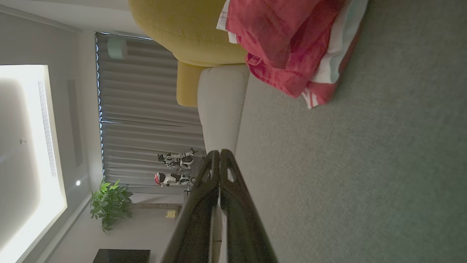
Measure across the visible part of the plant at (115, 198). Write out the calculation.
Actual span ≈ 71.4 cm
Edges: (95, 217), (128, 187)
Span in pixels = sqrt((128 - 95)^2 + (217 - 187)^2) = 45 px
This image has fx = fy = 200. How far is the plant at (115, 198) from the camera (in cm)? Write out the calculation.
Depth = focal length * actual span / span in pixels = 200 * 71.4 / 45 = 317.3 cm
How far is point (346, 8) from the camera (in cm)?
13.7
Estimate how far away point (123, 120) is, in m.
3.78
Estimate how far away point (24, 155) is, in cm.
229.5
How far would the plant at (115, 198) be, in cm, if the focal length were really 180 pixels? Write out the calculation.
Depth = focal length * actual span / span in pixels = 180 * 71.4 / 45 = 285.6 cm
